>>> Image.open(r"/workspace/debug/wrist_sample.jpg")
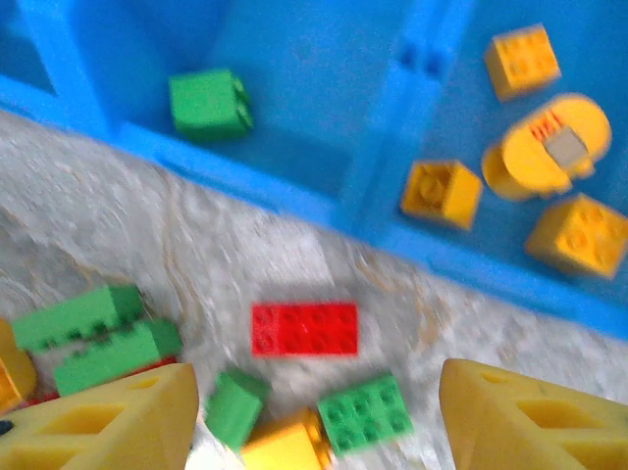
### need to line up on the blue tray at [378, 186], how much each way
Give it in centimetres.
right 2.6, then up 2.1

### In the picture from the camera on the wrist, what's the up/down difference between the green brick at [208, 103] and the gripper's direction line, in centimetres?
up 4.6

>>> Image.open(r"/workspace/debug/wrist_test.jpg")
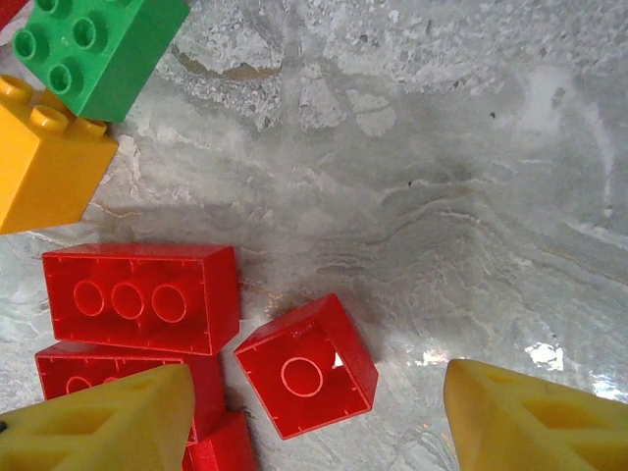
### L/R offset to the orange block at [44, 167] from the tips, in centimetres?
left 8.6

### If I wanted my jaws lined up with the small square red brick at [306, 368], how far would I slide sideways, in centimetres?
left 0.4

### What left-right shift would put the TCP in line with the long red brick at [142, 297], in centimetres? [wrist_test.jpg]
left 5.7

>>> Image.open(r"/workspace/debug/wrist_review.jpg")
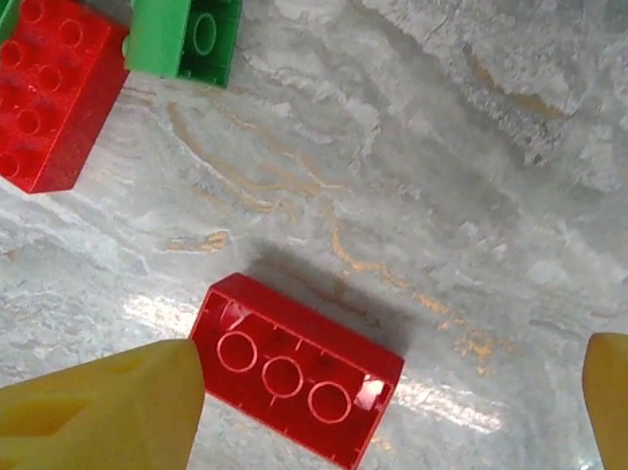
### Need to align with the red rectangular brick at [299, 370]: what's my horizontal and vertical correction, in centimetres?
left 2.7, then down 5.1

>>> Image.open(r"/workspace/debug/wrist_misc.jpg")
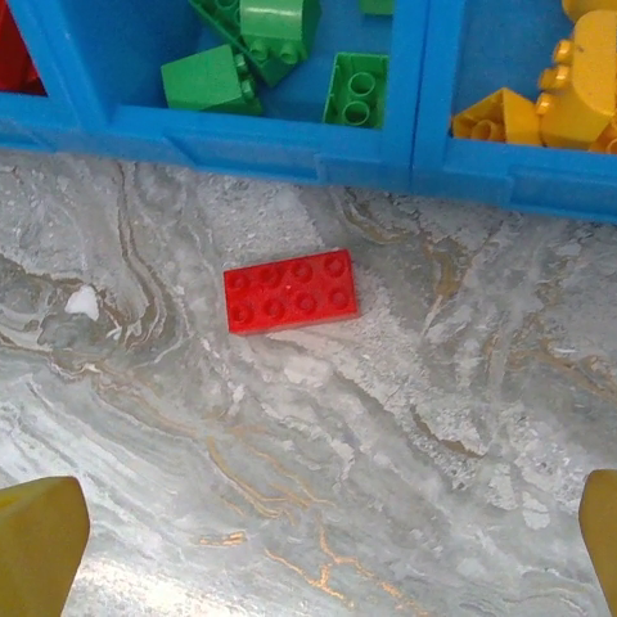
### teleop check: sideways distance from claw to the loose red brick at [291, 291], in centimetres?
left 1.9

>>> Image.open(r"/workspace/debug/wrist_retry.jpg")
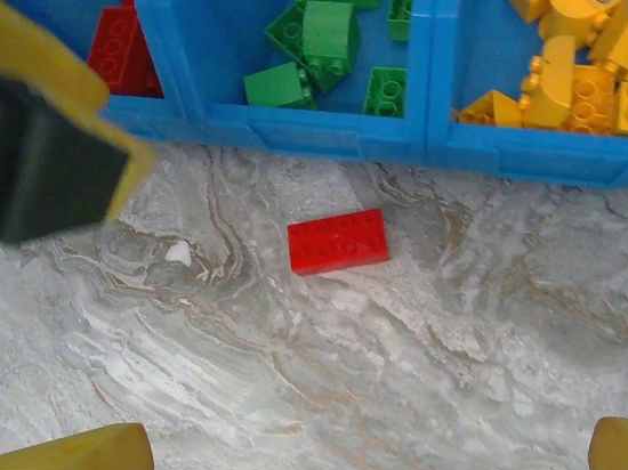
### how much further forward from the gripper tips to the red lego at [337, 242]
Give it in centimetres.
20.1

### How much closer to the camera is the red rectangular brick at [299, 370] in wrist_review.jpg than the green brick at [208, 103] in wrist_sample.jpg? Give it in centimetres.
7.1

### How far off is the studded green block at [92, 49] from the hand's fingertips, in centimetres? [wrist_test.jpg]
11.4

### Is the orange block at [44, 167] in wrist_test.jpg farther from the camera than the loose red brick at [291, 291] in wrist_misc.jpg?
no

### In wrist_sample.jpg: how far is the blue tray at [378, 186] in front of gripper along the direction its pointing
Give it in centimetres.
8.8

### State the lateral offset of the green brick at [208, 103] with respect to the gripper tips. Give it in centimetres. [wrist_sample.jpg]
left 6.4

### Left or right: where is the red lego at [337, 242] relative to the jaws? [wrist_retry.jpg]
left

